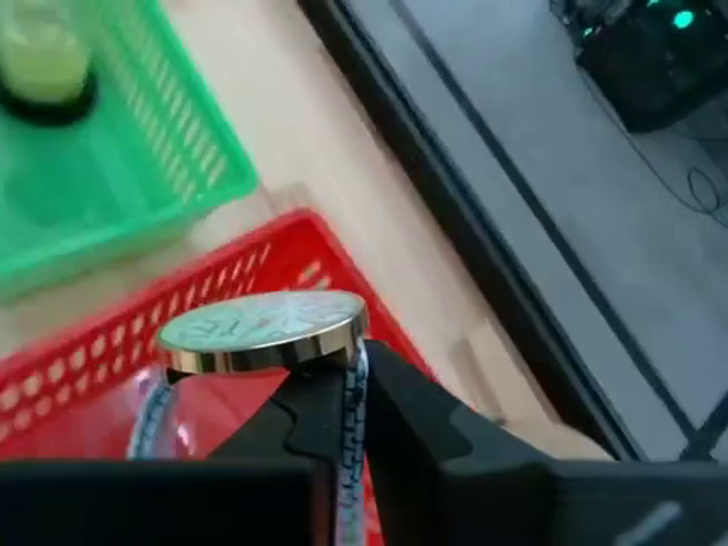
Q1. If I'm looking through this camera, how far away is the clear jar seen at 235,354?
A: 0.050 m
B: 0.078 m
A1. B

